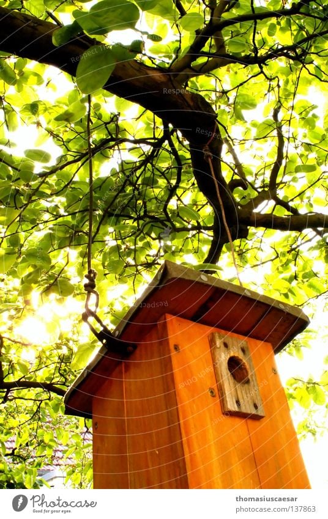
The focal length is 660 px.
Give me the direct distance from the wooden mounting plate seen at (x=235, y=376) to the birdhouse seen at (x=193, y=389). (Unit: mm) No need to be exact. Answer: Straight line: 90mm.
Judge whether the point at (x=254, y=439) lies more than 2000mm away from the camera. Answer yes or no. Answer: No.
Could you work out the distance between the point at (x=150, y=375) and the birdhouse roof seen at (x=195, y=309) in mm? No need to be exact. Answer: Approximately 95mm.
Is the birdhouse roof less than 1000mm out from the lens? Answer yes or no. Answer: Yes.
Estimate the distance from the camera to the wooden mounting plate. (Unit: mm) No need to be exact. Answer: Close to 808mm.
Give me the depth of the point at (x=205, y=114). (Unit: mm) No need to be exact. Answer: Looks like 910mm.
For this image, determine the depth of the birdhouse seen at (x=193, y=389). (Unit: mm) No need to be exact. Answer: 736mm, roughly.
